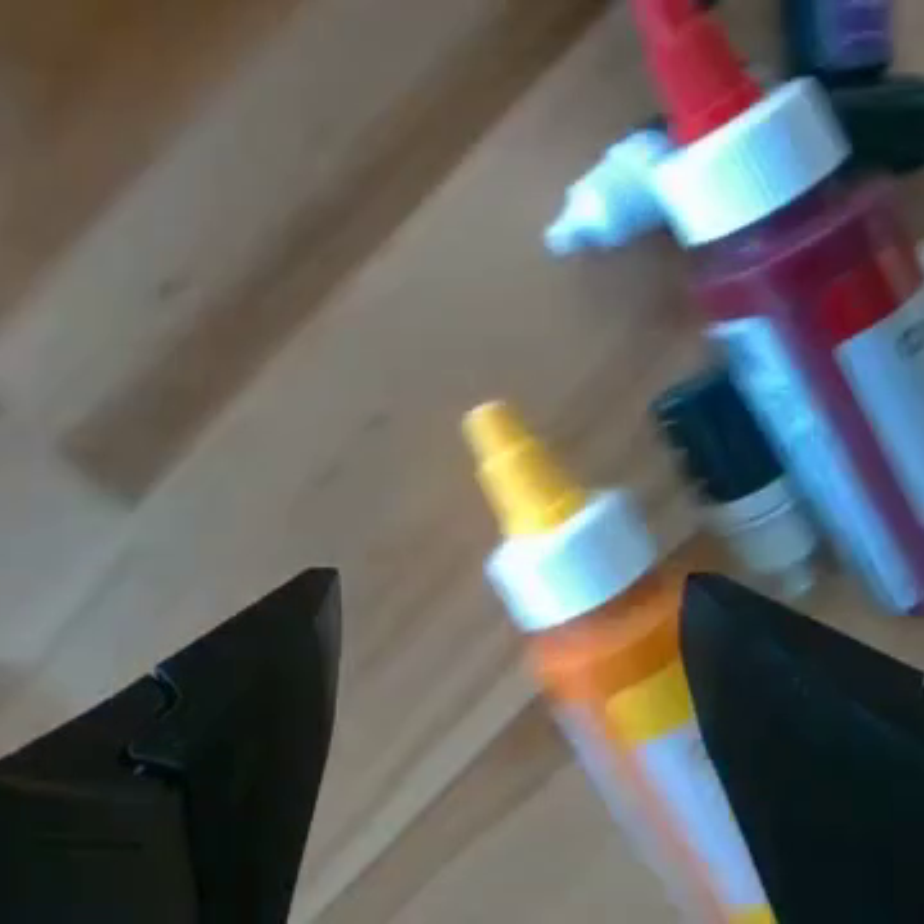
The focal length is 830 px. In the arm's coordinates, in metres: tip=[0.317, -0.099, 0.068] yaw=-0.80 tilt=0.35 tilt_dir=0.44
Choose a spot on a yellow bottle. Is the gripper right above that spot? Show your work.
Yellow bottle: pixel (586, 589)
Going straight down, the gripper lands at: (459, 555)
Gap right in the picture ≈ 0.018 m
Gap up in the picture ≈ -0.003 m
Picture right, in the arm's axes = (cos(yaw), sin(yaw)) = (cos(-0.80), sin(-0.80)) = (0.697, -0.717)
Picture up, in the arm's axes = (-sin(yaw), cos(yaw)) = (0.717, 0.697)
Move = gap right * picture right + gap up * picture up = 0.018 * (0.697, -0.717) + (-0.003) * (0.717, 0.697) = (0.010, -0.015) m
Goal = tip + move = (0.317, -0.099) + (0.010, -0.015) = (0.327, -0.114) m
Distance to move = sqrt(0.010^2 + (-0.015)^2) = 0.018 m
Lined up (within 0.02 m)? 0.018 < 0.02, so yes
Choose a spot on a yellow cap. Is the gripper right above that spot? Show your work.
Yellow cap: pixel (535, 496)
Going straight down, the gripper lands at: (459, 555)
Gap right in the picture ≈ 0.010 m
Gap up in the picture ≈ 0.014 m
Picture right, in the arm's axes = (cos(yaw), sin(yaw)) = (cos(-0.80), sin(-0.80)) = (0.697, -0.717)
Picture up, in the arm's axes = (-sin(yaw), cos(yaw)) = (0.717, 0.697)
Move = gap right * picture right + gap up * picture up = 0.010 * (0.697, -0.717) + 0.014 * (0.717, 0.697) = (0.017, 0.003) m
Goal = tip + move = (0.317, -0.099) + (0.017, 0.003) = (0.334, -0.096) m
Distance to move = sqrt(0.017^2 + 0.003^2) = 0.017 m
Lined up (within 0.02 m)? 0.017 < 0.02, so yes
